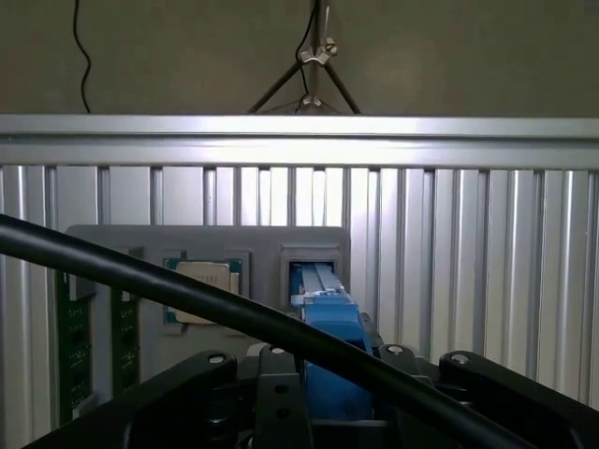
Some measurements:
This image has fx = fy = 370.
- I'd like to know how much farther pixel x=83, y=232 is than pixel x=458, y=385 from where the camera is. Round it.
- About 16 centimeters
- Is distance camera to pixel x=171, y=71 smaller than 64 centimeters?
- No
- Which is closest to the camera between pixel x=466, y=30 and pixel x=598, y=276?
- Pixel x=598, y=276
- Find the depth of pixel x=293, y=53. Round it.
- About 109 centimeters
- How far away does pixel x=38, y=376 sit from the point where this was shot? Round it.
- About 28 centimeters
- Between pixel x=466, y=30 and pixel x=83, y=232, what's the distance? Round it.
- About 124 centimeters
